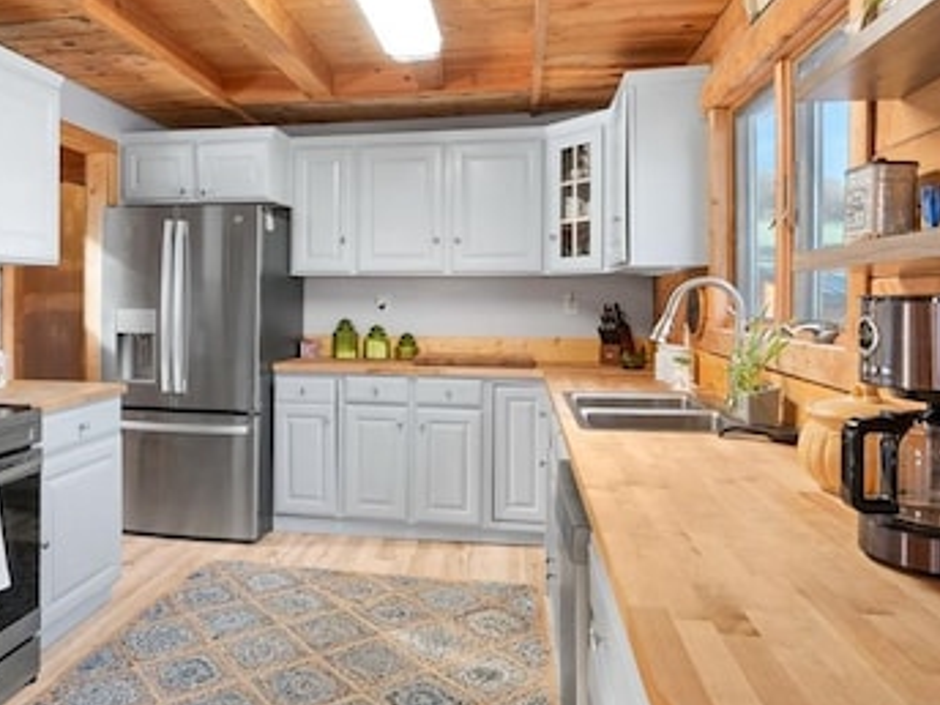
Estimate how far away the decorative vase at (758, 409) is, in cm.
196.5
